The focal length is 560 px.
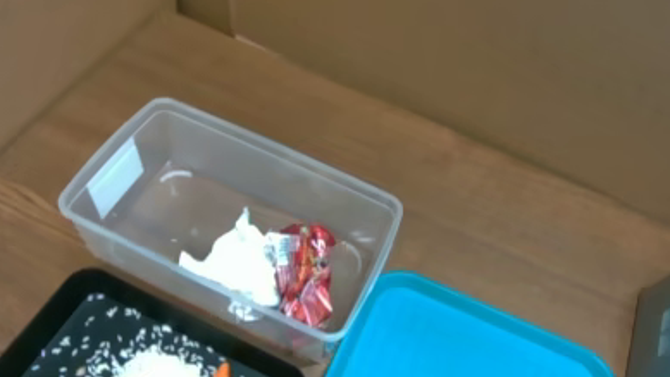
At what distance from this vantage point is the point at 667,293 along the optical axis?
634 mm

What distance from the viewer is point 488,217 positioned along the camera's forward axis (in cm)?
73.8

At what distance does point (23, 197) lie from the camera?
2.186 ft

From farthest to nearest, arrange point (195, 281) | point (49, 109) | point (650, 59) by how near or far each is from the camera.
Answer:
point (49, 109) > point (650, 59) > point (195, 281)

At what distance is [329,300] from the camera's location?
2.072 ft

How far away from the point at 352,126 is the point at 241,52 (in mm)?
213

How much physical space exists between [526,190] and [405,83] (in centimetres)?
22.8

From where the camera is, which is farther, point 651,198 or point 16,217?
point 651,198

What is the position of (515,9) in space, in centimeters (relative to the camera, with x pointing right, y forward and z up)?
(21.3, 66.7, 21.0)

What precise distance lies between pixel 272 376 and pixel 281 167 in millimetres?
230

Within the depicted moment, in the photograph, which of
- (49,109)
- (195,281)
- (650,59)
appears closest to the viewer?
(195,281)

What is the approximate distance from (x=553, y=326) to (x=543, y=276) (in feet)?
0.223

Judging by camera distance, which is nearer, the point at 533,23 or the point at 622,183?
the point at 533,23

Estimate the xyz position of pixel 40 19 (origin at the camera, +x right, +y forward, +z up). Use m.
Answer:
(-0.347, 0.681, 0.198)

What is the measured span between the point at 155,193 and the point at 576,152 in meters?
0.557

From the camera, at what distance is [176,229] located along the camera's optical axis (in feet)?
2.176

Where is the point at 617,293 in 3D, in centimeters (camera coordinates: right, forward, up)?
(36.0, 69.3, -13.4)

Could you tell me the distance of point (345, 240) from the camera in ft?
2.235

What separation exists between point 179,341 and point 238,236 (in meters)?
0.137

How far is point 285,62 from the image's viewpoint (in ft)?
2.850

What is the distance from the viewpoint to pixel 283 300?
23.70 inches

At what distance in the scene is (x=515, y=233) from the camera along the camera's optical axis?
728mm

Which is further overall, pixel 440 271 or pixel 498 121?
pixel 498 121
